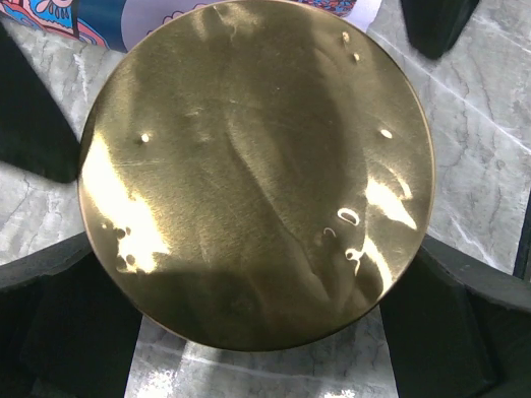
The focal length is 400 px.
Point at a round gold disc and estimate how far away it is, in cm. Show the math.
Location: (256, 180)
Opposite edges: (80, 175), (433, 175)
Apparent span = 433 - 80 = 353 px
Physical span ≈ 7.8 cm
Distance from the camera = focal length · physical span / apparent span = 400 · 7.8 / 353 = 8.8 cm
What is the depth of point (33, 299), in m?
0.073
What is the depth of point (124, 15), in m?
0.146
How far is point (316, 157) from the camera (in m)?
0.087
